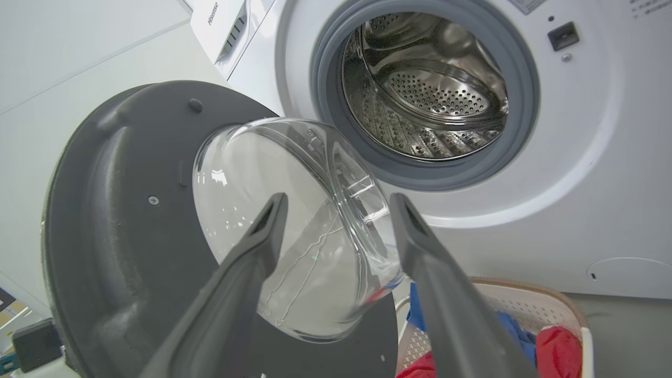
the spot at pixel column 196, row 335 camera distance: 2.3 in.
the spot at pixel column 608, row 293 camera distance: 16.5 in.
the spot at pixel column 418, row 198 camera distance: 20.2 in.
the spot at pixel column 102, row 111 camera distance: 8.6 in.
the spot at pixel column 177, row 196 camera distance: 8.6 in.
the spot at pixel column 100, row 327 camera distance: 6.1 in.
